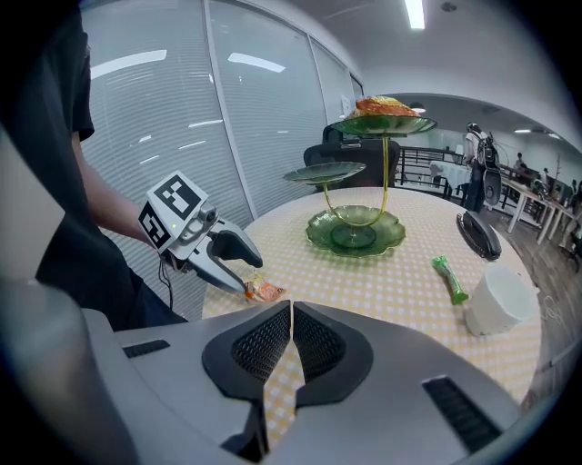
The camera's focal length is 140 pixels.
### What's the spatial distance between the green tiered leaf dish at (x=356, y=231) and point (x=340, y=223), in inches?
2.2

### Estimate how far from the lens point (x=215, y=148) is. (Unit: inches)
22.8

### Given the green tiered leaf dish at (x=356, y=231) and point (x=199, y=252), return the one closer to the camera.
point (x=199, y=252)

### Depth estimate for point (x=376, y=192), please. (Unit: inches)
25.3

